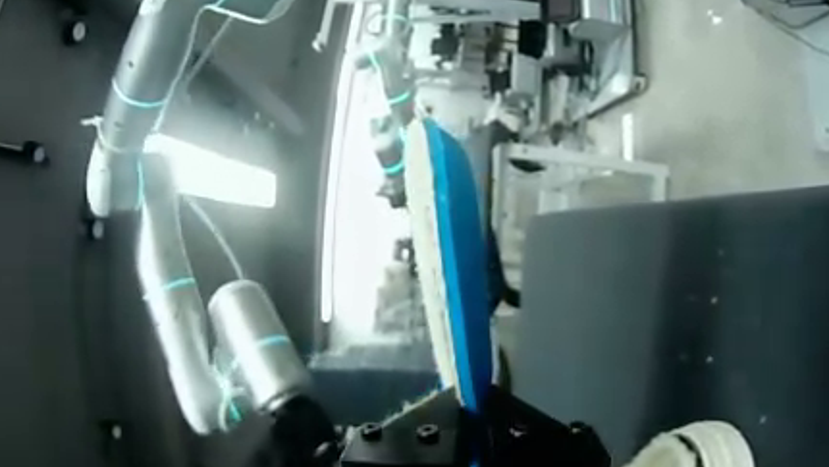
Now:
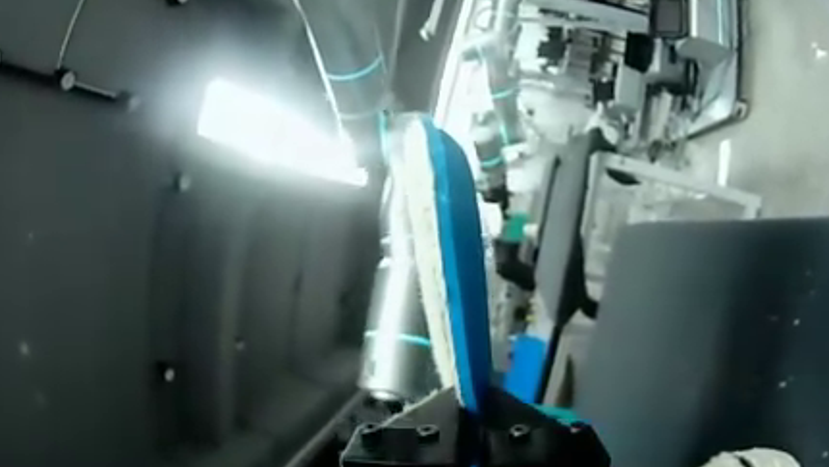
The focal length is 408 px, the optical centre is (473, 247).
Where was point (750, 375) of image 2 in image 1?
[677, 351]
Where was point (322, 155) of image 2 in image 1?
[231, 181]
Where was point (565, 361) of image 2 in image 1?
[498, 353]
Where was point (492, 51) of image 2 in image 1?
[385, 56]
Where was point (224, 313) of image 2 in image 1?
[157, 358]
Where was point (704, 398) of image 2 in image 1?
[636, 377]
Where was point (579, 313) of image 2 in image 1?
[503, 304]
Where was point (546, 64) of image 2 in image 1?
[441, 61]
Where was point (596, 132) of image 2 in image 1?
[496, 124]
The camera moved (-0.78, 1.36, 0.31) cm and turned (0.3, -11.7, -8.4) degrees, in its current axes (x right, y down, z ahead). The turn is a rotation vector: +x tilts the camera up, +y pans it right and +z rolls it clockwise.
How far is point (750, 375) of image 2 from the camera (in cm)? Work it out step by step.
Match in image 1: (677, 351)
Lens distortion: too large to triangulate
Depth by eye ≈ 24.4 cm
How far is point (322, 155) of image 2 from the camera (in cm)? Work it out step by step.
Match in image 1: (231, 181)
Lens distortion: too large to triangulate
Depth by eye ≈ 262.3 cm
